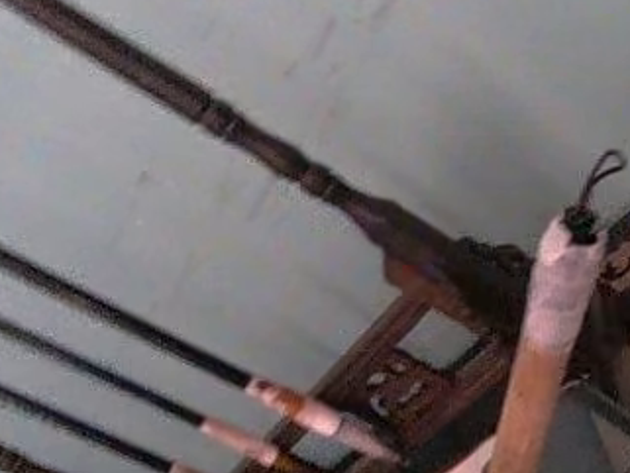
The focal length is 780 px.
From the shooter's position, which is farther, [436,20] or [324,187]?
[436,20]

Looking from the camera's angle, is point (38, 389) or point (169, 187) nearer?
point (169, 187)

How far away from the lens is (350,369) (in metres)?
0.34

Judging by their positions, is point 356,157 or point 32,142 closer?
point 356,157

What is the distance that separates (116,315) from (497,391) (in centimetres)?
20.2

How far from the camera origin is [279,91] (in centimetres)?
39.8

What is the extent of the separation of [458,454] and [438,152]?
16.5 centimetres

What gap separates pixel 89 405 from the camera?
59.9cm

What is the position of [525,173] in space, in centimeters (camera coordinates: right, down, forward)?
(11.1, -3.3, 39.9)

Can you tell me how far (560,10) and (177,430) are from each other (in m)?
0.42

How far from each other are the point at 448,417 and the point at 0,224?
30.3 cm

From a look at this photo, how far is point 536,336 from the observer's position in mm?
184

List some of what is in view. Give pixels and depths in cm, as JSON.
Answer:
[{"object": "brush", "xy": [523, 385], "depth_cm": 19.3}]

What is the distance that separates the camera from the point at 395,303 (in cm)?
31.4

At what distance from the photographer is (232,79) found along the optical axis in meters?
0.40

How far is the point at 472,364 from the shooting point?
0.33 metres

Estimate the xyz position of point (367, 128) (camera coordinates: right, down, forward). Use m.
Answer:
(0.028, -0.055, 0.401)

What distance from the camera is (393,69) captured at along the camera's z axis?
37.7 cm
